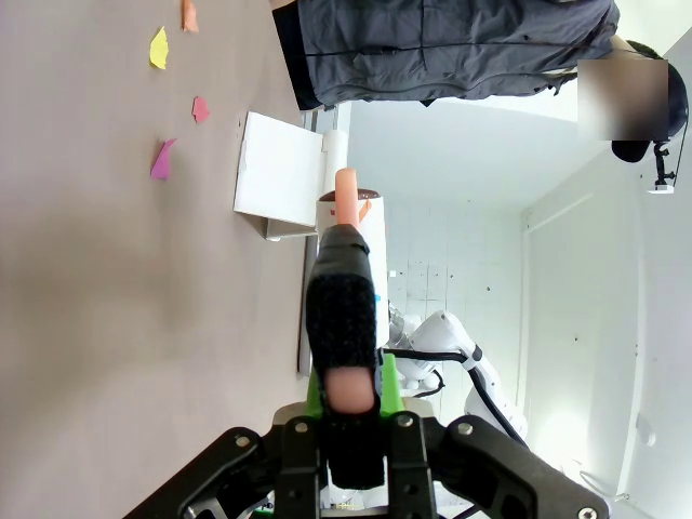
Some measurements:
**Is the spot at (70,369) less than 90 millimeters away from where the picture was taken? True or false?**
False

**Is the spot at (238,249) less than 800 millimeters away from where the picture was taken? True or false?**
True

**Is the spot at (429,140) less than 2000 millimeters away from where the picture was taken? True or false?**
False

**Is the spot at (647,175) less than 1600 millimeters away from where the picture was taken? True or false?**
False

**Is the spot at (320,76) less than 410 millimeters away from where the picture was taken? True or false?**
False

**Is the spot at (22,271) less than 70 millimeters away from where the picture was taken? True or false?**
False

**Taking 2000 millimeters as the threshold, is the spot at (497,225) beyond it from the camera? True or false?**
True

